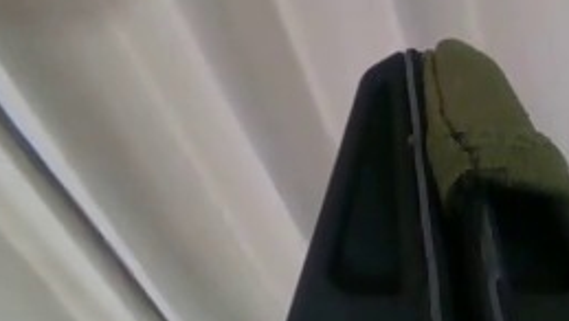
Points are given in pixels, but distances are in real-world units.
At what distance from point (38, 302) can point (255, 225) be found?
303 millimetres

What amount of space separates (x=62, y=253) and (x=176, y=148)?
17.1cm

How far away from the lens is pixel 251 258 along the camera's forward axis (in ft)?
3.20

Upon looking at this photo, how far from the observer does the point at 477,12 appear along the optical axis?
77.9cm

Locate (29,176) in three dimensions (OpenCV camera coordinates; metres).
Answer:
(-0.248, 0.013, 0.741)

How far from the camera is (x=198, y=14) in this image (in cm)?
66.7

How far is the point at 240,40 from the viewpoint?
28.14 inches

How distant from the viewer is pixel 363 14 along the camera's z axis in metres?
0.71

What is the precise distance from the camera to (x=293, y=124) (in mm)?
817

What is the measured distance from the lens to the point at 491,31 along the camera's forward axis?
2.631 ft

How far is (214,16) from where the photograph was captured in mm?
681

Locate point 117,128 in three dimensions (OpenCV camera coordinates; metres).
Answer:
(-0.171, -0.036, 0.770)

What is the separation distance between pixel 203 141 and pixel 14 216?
0.753 feet

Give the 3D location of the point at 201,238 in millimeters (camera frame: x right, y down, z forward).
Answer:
(-101, 93, 915)

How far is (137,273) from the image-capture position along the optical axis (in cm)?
86.8
